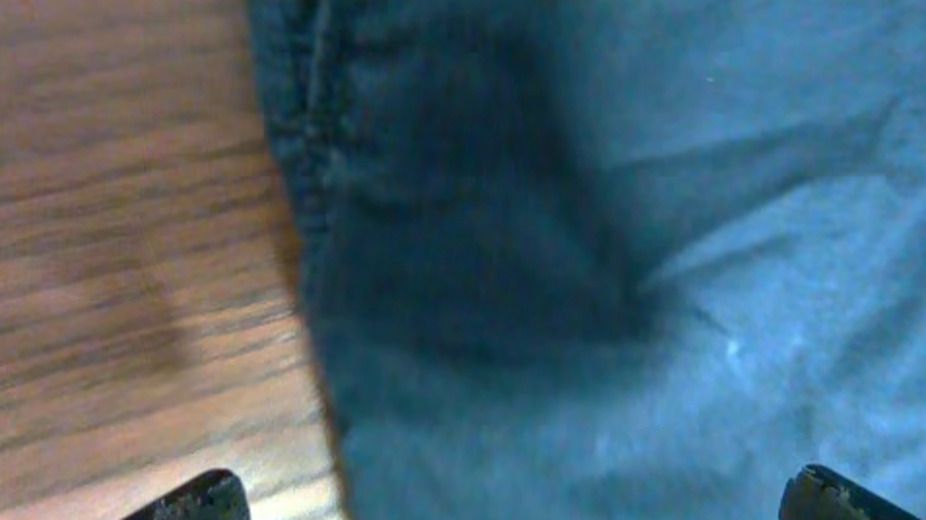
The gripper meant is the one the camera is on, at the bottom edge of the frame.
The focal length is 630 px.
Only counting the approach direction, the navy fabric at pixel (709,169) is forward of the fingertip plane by 6.4 centimetres.
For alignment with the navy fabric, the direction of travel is right.
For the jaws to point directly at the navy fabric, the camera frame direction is up.
